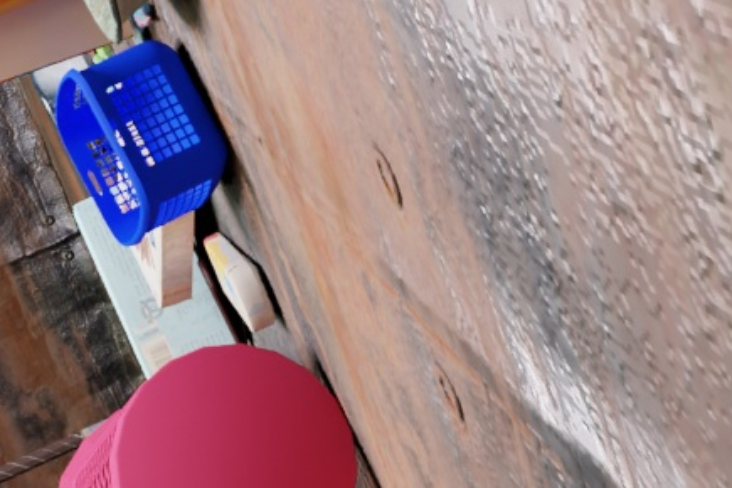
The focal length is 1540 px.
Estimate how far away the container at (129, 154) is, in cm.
84.1
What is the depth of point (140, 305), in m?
1.13
